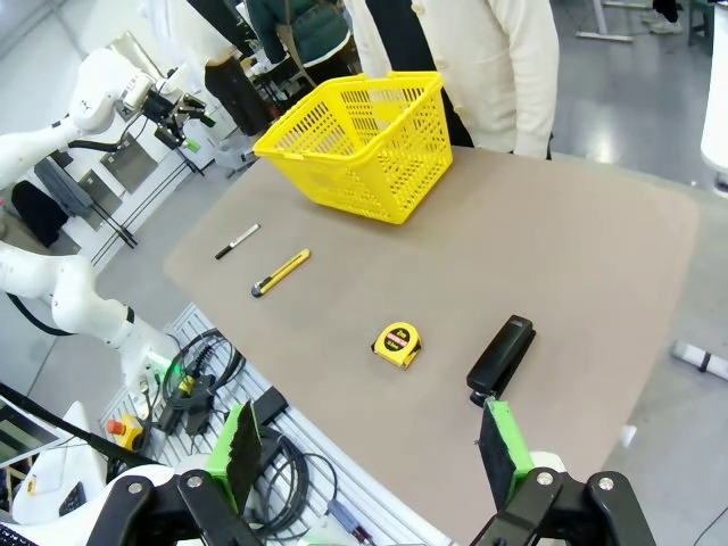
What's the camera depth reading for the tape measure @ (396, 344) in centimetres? 56.9
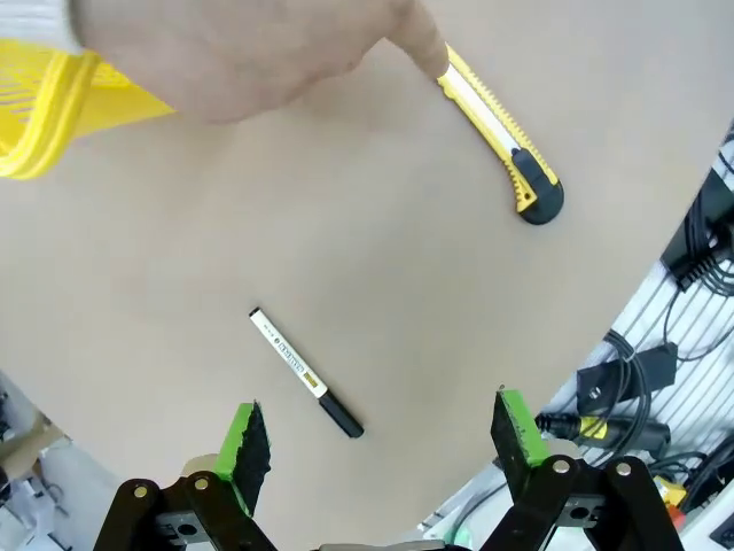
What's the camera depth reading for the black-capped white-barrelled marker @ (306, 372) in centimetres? 32.7
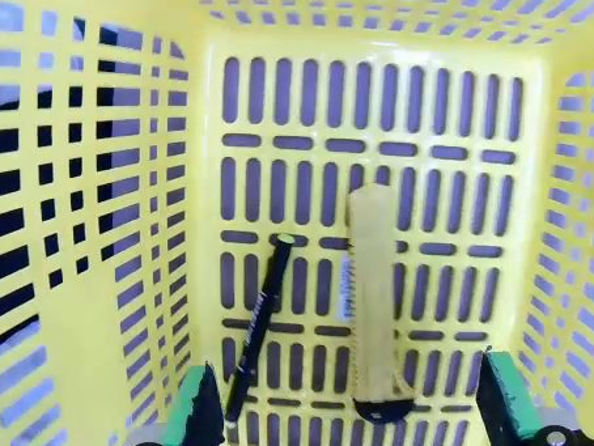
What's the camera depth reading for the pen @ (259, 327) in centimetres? 26.7
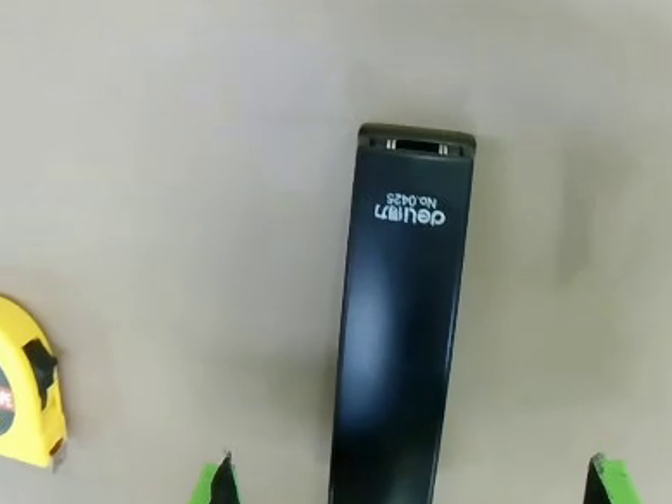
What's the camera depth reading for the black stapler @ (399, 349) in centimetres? 14.7
